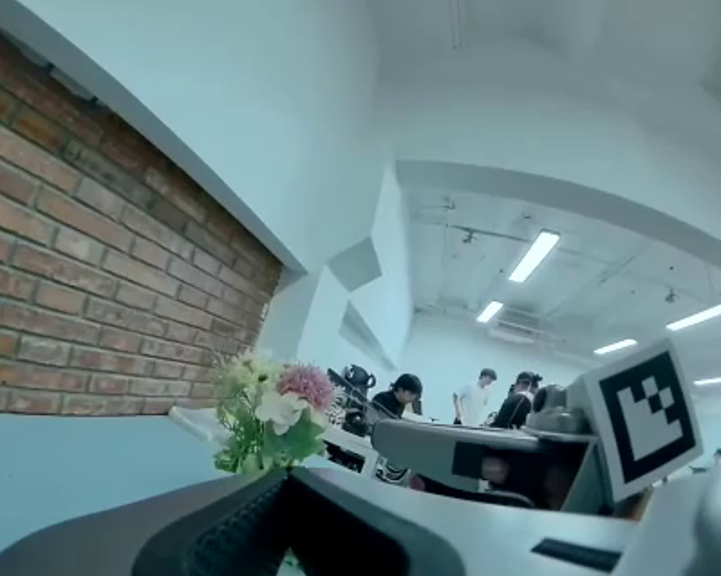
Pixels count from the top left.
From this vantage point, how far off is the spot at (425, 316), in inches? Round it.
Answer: 226
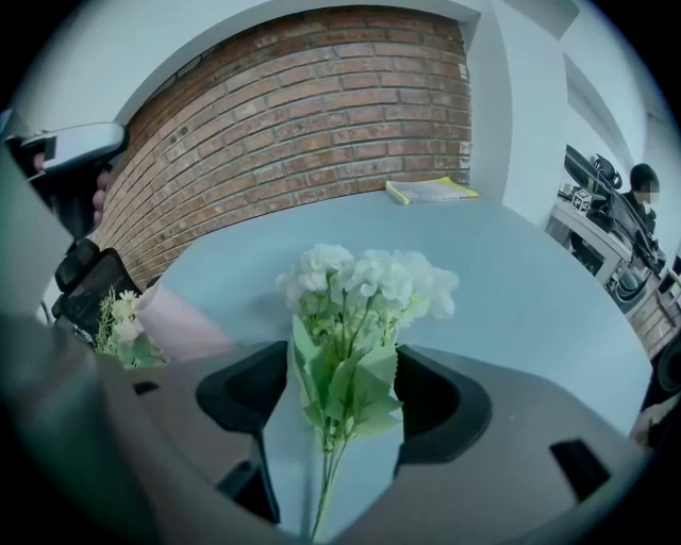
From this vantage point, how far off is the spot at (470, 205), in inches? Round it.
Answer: 14
